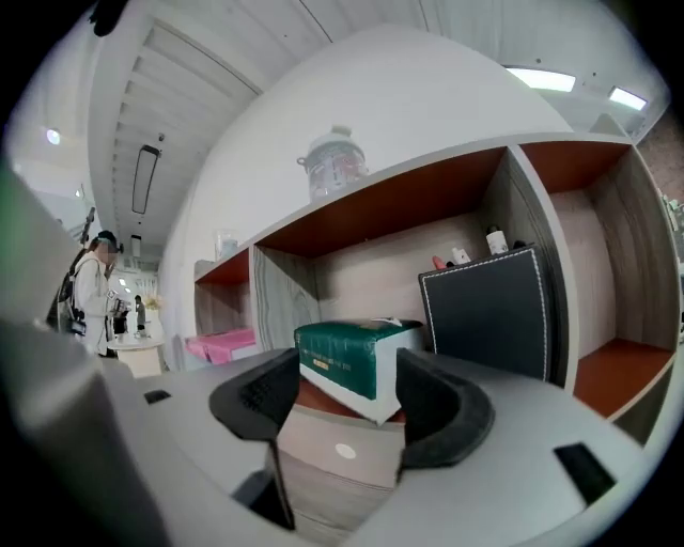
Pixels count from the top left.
Q: In terms of depth, which comes first from the camera: the pack at <358, 362> or the surface at <260, 220>?
A: the pack at <358, 362>
Q: Please estimate how far the pack at <358, 362> lies from the surface at <265, 212>.
A: 460 mm
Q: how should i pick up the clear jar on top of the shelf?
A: grip its body gently, keep it upright
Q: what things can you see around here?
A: shelf, green and white pack, black holder, clear jar, pink pack, people
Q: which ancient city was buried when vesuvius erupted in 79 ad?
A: pompeii
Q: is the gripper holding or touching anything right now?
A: it seems to have a green and white pack between its jaws.
